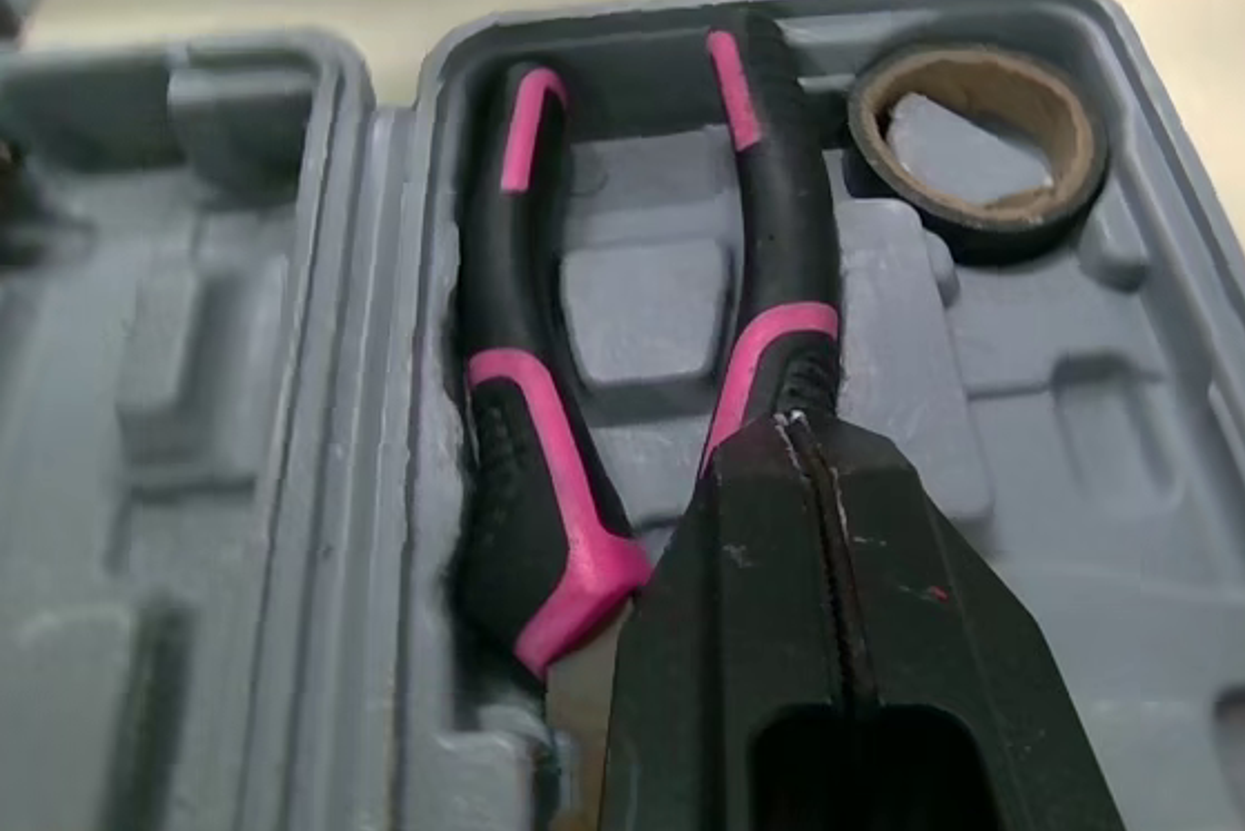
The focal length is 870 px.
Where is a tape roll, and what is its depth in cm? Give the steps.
Pixel: (972, 81)
Edges: (849, 154), (1105, 154)
Apparent size = 1105 - 849 = 256 px
Physical size ≈ 4.1 cm
Distance = focal length * physical size / apparent size = 870 * 4.1 / 256 = 13.9 cm
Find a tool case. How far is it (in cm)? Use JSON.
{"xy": [250, 711], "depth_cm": 9.5}
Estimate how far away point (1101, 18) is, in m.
0.146
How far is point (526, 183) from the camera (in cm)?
13.3
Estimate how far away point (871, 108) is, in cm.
14.4
